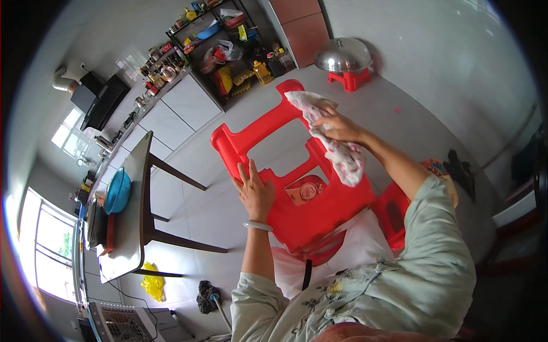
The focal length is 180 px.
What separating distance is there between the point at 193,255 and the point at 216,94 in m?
1.859

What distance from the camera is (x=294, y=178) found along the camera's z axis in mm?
784

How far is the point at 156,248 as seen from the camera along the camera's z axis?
1627 millimetres

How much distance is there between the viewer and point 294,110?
0.468 meters

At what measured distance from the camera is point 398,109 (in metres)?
1.327

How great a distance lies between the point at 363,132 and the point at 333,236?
33.8 cm

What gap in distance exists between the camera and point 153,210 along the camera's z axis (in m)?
1.791

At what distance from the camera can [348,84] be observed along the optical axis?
1475mm

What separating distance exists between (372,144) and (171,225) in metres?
1.935

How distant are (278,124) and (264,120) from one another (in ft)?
0.141

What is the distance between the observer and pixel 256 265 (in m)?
0.356

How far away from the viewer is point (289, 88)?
505mm

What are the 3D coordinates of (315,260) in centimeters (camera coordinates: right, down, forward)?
(19.9, 47.8, 88.3)

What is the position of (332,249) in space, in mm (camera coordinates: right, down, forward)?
(284, 400, 854)

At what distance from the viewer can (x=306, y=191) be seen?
730 mm

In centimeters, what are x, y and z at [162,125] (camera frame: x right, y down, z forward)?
(-198.4, -82.9, 245.2)

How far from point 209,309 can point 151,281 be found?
894 mm
